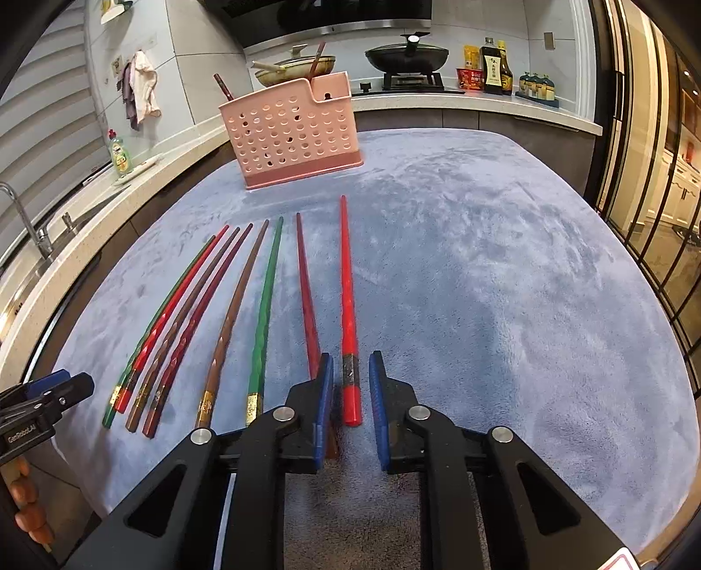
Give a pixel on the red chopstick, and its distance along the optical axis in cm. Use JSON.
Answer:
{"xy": [348, 307], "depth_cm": 17.3}

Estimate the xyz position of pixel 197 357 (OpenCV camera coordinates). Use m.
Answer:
(-0.111, 0.045, 0.168)

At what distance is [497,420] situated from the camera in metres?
0.108

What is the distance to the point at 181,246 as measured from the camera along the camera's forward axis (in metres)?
0.294

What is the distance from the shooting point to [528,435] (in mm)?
98

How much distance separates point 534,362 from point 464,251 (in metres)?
0.102

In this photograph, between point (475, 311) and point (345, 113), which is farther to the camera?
point (345, 113)

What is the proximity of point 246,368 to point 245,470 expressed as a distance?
111 mm

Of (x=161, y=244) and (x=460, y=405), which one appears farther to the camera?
(x=161, y=244)

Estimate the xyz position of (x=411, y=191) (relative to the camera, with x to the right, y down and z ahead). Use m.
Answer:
(0.064, -0.112, 0.276)

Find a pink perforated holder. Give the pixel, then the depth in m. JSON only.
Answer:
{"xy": [294, 136], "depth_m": 0.320}

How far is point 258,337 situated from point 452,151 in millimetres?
389

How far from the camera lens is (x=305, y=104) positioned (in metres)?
0.288

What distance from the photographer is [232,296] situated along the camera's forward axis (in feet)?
0.679

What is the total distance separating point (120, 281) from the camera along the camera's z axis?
0.274 metres

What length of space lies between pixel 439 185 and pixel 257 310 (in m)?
0.232

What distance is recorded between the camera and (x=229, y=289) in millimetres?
214

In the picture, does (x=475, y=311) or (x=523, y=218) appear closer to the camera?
(x=475, y=311)

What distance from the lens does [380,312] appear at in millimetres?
170
